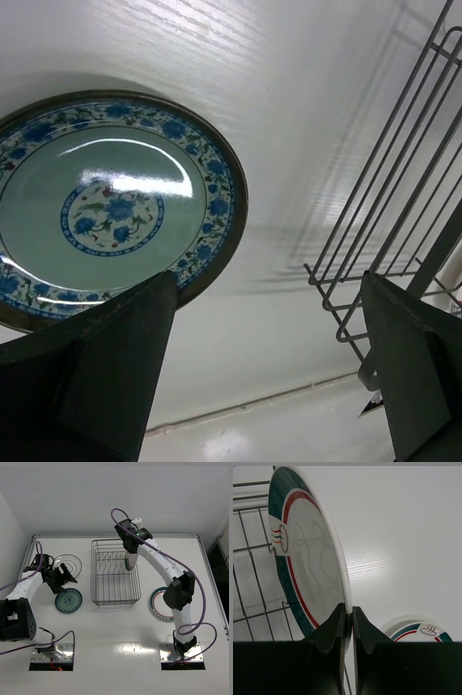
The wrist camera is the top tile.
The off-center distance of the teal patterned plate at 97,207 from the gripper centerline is 9.2 centimetres left.
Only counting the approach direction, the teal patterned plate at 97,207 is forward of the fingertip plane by 5.8 centimetres.
